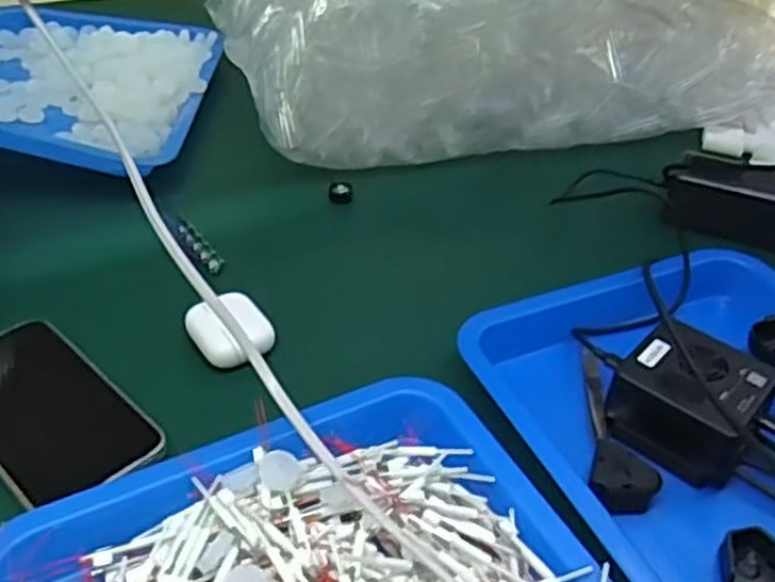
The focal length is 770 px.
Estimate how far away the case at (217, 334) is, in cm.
51.9
